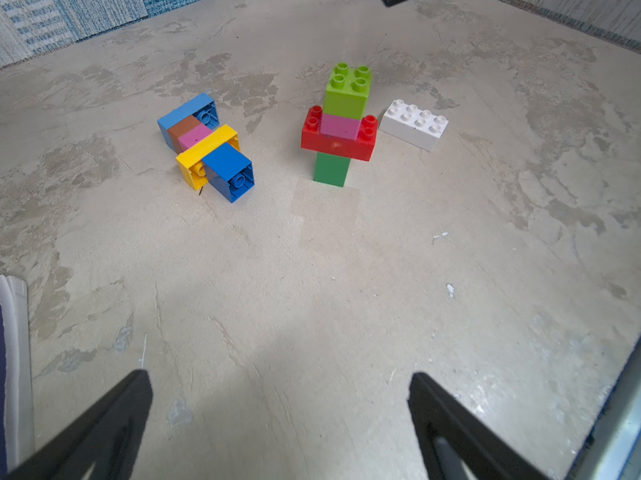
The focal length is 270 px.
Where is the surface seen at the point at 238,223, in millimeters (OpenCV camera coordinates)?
(-77, -15, 242)

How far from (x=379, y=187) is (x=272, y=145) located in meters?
0.122

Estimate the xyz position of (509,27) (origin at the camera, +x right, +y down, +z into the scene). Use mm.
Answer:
(292, -313, 460)

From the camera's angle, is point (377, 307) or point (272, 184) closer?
point (377, 307)

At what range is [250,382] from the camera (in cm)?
18.5

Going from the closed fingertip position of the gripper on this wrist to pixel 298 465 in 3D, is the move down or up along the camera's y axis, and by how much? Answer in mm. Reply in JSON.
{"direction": "down", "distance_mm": 81}

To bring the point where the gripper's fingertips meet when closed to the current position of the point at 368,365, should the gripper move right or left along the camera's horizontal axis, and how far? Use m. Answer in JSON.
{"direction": "right", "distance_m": 0.046}

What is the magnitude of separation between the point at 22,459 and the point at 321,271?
22.1cm

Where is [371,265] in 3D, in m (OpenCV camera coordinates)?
(0.041, 0.020, 0.237)

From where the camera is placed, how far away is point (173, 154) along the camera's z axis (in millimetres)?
273

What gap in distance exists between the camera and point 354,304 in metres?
0.219

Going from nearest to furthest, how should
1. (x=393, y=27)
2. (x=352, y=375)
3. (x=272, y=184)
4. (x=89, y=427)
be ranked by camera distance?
(x=89, y=427), (x=352, y=375), (x=272, y=184), (x=393, y=27)

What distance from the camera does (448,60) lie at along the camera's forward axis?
0.401m

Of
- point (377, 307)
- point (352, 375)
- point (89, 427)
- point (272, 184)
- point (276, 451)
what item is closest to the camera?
point (89, 427)

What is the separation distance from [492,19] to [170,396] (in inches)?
25.52

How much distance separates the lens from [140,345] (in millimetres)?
185

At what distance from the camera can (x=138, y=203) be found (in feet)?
0.790

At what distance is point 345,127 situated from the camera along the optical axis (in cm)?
21.5

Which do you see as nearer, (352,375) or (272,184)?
(352,375)

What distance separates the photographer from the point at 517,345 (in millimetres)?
221

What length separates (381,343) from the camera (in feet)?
0.684

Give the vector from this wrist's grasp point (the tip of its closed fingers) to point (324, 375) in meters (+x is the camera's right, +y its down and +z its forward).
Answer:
(0.015, 0.041, 0.098)

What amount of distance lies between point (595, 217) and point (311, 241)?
26.7cm

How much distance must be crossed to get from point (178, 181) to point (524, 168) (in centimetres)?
36.1

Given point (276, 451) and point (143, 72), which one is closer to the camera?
point (276, 451)

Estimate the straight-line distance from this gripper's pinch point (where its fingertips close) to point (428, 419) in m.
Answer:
0.047

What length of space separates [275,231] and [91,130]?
259mm
